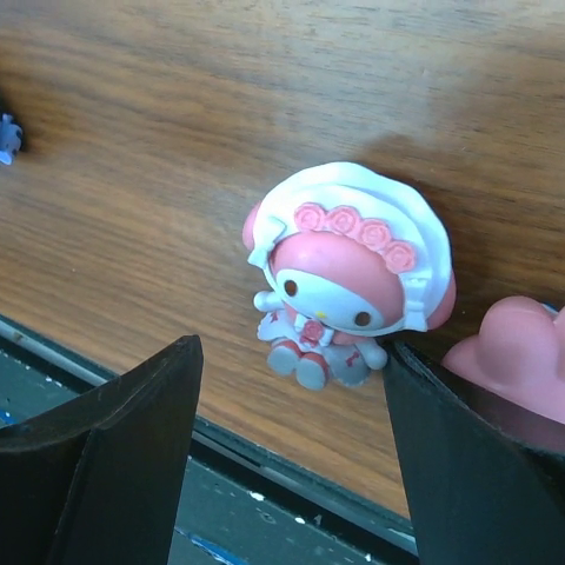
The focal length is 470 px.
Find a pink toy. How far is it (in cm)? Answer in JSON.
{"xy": [349, 246], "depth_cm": 10.7}
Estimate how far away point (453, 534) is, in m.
0.08
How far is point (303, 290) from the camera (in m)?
0.11
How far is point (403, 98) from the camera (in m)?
0.12
